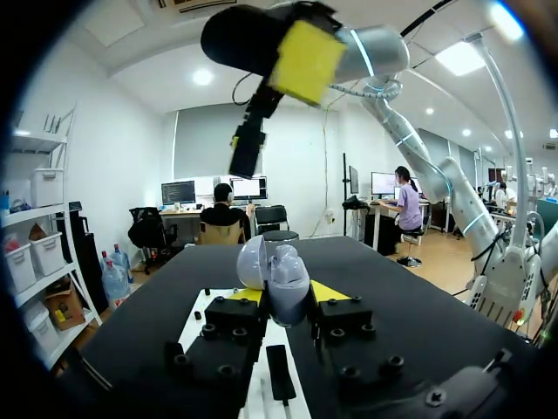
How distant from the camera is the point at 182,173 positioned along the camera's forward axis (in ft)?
8.513

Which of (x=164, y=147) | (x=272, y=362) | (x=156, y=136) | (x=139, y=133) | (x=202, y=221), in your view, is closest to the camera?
(x=272, y=362)

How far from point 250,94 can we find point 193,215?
1.981 meters

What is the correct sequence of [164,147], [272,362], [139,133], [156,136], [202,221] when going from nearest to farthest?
[272,362]
[202,221]
[139,133]
[156,136]
[164,147]

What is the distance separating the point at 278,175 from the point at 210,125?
1431mm

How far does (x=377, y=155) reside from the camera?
2900 millimetres

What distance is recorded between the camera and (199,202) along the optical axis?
2.656m

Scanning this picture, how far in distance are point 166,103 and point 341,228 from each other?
365.6 cm

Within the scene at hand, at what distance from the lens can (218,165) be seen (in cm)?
267.0

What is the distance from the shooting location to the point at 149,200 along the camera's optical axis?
224.4 centimetres

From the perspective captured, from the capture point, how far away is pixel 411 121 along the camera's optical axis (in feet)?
9.575

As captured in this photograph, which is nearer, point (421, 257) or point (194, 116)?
point (421, 257)

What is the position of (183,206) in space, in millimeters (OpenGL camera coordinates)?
(-1495, 95, -2343)

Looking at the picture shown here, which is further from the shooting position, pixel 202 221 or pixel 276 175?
pixel 276 175

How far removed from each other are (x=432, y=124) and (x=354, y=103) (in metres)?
2.042

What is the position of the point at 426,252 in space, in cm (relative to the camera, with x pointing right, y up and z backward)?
(205.1, -58.4, -208.9)

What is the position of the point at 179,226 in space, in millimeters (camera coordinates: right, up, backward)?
(-1628, -202, -2417)

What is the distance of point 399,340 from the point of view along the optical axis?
17.7cm

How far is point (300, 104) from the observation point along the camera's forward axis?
109.47 inches

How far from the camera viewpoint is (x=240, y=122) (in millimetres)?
2653

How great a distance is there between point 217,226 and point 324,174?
79.04 inches

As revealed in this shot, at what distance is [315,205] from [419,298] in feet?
8.980

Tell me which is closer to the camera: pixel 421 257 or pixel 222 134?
pixel 421 257
